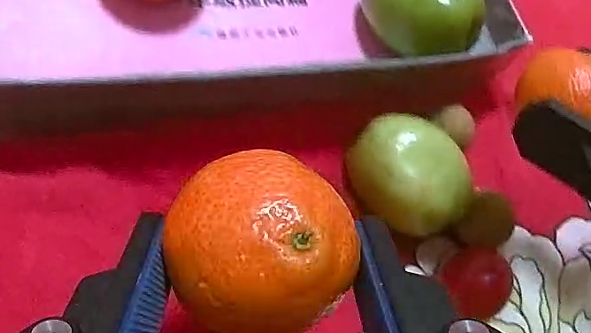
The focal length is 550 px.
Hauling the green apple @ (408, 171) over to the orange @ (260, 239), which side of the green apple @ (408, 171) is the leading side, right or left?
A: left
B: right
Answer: A
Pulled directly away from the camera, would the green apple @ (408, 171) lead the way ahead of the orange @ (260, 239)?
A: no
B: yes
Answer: B
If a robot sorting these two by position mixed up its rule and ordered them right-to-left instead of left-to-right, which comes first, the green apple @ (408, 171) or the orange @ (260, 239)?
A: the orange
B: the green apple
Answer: B
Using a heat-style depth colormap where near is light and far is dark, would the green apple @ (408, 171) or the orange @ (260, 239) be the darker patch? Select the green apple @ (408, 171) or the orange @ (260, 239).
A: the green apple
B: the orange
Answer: A
